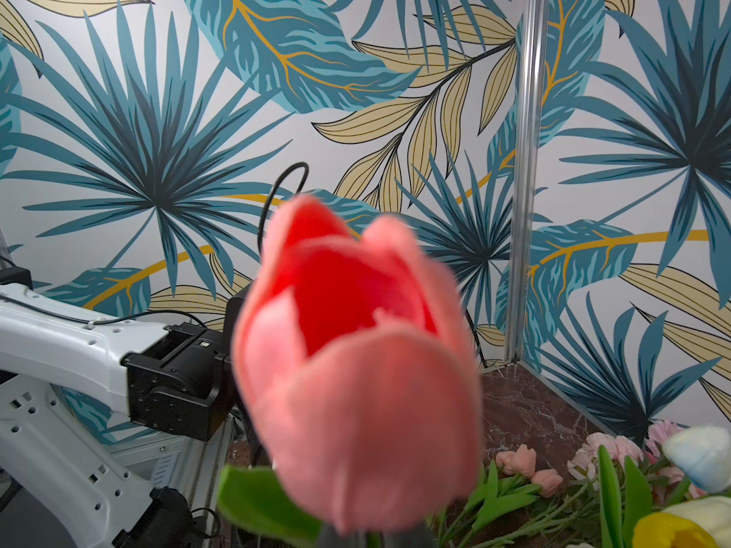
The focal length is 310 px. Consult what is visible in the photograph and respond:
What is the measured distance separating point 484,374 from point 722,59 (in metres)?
0.647

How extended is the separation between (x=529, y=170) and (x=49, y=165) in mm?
911

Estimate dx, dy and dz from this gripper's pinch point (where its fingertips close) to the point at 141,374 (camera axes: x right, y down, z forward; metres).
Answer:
(-0.175, 0.023, 0.146)

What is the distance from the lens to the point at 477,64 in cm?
62.5

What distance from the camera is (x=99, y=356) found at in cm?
25.2

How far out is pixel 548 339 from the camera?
2.416 feet

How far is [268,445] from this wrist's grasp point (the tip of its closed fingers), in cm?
5.6

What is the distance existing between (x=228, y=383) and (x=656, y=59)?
70.3 centimetres

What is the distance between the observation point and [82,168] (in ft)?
1.695

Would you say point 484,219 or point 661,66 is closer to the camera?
point 661,66

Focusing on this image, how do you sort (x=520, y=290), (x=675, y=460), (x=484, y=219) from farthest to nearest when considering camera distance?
(x=520, y=290) → (x=484, y=219) → (x=675, y=460)

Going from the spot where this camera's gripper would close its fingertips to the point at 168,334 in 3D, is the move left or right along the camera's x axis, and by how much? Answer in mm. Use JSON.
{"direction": "left", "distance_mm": 179}

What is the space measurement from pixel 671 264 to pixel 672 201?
91 millimetres

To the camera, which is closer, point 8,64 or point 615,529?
point 615,529

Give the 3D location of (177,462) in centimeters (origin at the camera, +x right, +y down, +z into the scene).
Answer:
(-36.2, 33.9, 60.6)

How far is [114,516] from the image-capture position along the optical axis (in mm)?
338

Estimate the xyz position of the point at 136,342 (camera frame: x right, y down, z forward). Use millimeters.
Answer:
(-194, 54, 266)

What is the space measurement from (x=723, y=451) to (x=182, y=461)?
75.4cm

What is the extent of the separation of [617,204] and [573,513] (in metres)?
0.644

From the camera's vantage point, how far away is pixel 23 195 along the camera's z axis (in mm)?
511

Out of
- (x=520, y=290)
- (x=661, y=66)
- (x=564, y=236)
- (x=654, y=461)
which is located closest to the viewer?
(x=654, y=461)

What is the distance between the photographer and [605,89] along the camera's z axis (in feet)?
1.729

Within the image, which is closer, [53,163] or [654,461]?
[654,461]

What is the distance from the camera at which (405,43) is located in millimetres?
578

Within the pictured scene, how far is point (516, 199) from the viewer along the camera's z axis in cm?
73.1

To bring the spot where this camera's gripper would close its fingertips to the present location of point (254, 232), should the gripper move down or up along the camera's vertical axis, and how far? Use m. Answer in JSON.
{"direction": "up", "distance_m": 0.126}

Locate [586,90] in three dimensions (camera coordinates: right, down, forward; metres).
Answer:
(0.411, -0.318, 0.557)
